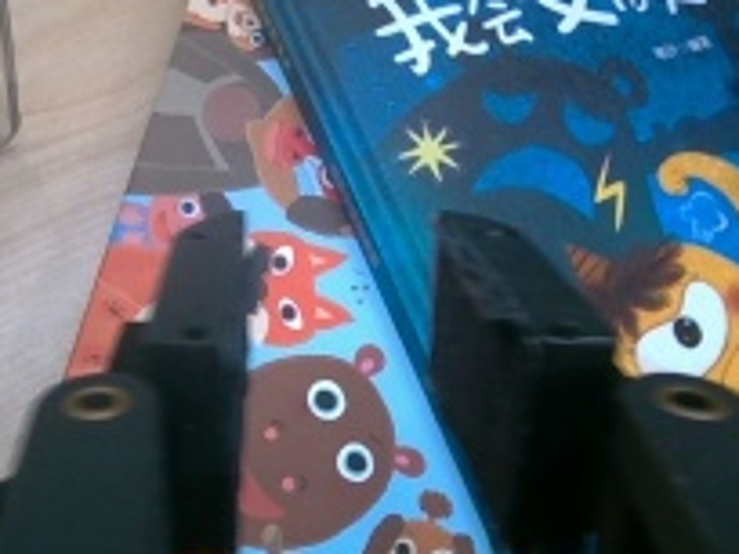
Checking: how far is the spot at pixel (621, 487) from my camera right now?
1) 7.7 cm
2) 4.7 cm

1

camera to the spot at pixel (643, 363) distance pls
1) 42.9 cm
2) 87.1 cm
3) 21.1 cm

3

Quick one: depth of the spot at pixel (690, 505)?
1) 6.4 cm
2) 3.7 cm
3) 2.1 cm
4) 1.2 cm

1

Does the spot at pixel (146, 262) lie beyond 30 cm of the camera?
1) No
2) Yes

1

Which one is more distant from the lens: the spot at pixel (204, 353) or the spot at pixel (621, 229)?
1) the spot at pixel (204, 353)
2) the spot at pixel (621, 229)

2

How far is the spot at pixel (690, 505) located from the spot at pixel (621, 229)?
1) 9.6 cm
2) 16.7 cm

2

How far away does the spot at pixel (226, 190) sit from the point where this was shot?
1) 19.8 cm
2) 33.5 cm

1

